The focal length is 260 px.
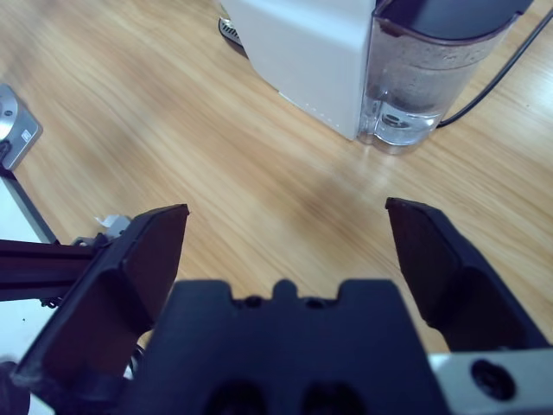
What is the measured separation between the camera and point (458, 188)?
283 mm

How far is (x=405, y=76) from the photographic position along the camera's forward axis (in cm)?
18.1

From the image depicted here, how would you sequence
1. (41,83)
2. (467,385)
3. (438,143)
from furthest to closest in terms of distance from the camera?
(41,83)
(438,143)
(467,385)

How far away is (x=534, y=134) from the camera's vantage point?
275 mm

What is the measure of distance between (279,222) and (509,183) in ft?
0.842

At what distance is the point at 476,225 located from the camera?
0.273 metres

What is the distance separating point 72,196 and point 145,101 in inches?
7.46

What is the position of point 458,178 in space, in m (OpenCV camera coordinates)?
(0.195, -0.046, 0.285)

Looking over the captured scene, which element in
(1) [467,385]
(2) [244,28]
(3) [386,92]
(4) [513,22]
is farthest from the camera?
(2) [244,28]

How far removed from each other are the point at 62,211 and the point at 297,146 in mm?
382

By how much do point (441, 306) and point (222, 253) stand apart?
0.912 ft

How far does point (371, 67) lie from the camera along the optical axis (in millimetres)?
196

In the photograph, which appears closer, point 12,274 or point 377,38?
point 377,38

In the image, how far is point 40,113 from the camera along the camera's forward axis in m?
0.452

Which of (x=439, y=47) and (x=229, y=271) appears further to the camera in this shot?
(x=229, y=271)

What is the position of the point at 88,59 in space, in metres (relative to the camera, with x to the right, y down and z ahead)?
(-0.348, -0.286, 0.447)

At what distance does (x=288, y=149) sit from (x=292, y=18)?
0.149 meters

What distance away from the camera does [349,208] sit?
0.305 metres

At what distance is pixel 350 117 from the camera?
0.268 m

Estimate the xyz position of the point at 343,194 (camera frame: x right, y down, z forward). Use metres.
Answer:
(0.072, -0.030, 0.309)

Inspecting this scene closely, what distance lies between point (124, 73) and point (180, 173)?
218 millimetres

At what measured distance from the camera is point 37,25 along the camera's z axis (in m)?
0.507
